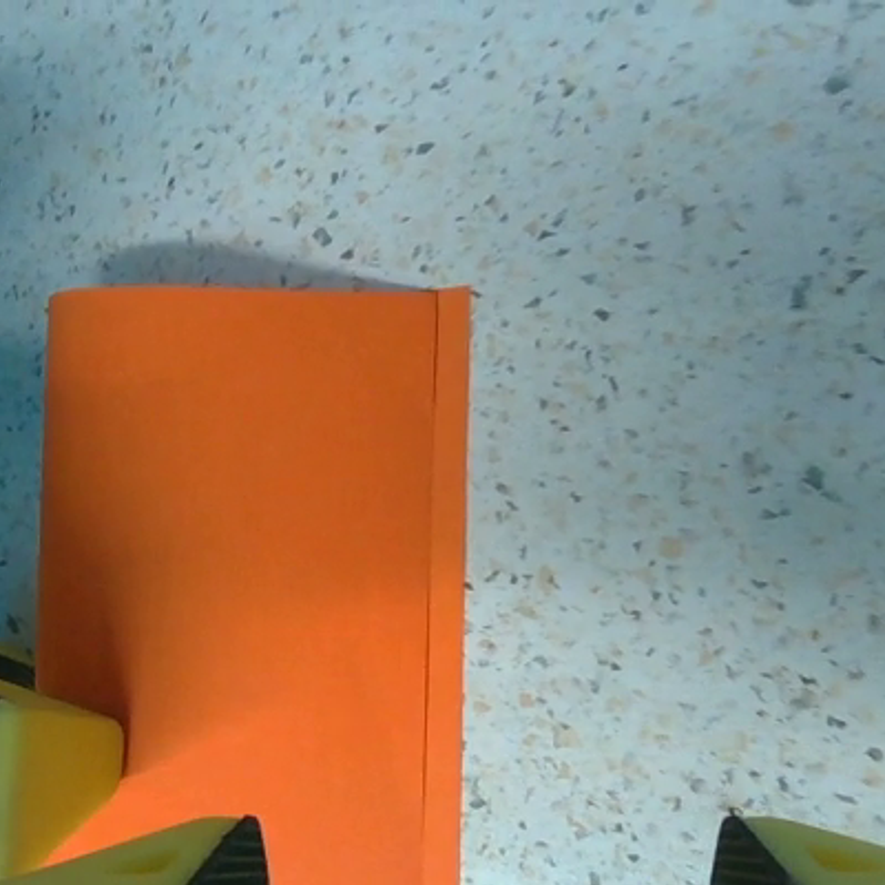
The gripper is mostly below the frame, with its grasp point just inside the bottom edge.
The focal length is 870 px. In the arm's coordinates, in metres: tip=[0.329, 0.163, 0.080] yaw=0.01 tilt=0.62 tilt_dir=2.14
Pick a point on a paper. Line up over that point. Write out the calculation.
Paper: at (255, 574)
Spot straight below the gripper: (627, 746)
Error right in the image ≈ -0.071 m
Error up in the image ≈ 0.033 m
Image right, in the arm's axes = (cos(yaw), sin(yaw)) = (cos(0.01), sin(0.01)) = (1.000, 0.010)
Image up, in the arm's axes = (-sin(yaw), cos(yaw)) = (-0.010, 1.000)
Move = error right * image right + error up * image up = -0.071 * (1.000, 0.010) + 0.033 * (-0.010, 1.000) = (-0.071, 0.032) m
Goal = tip + move = (0.329, 0.163) + (-0.071, 0.032) = (0.258, 0.195) m
Length of the move = sqrt((-0.071)^2 + 0.032^2) = 0.078 m
Lined up before the move (within 0.02 m)? 0.078 >= 0.02, so no
